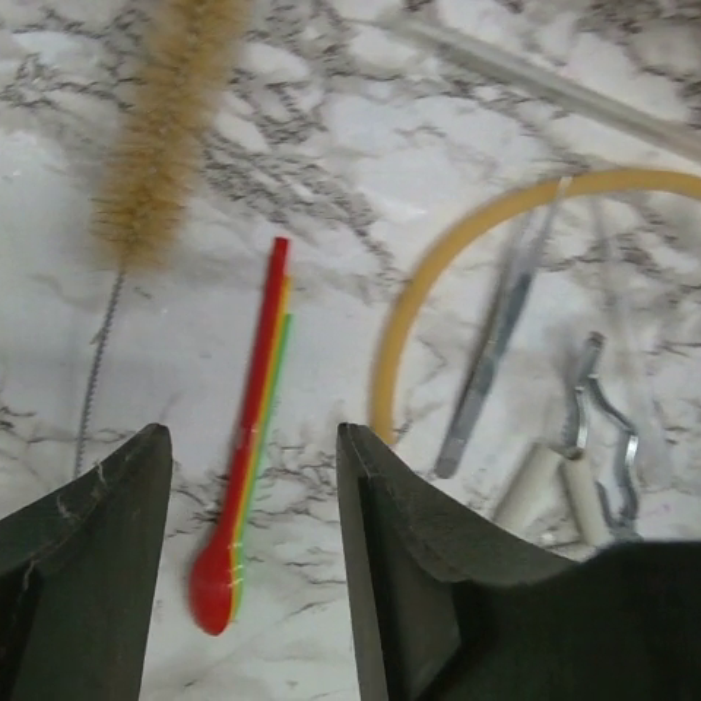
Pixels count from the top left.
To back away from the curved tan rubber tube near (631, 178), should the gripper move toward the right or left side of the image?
left
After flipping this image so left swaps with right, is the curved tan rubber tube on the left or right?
left
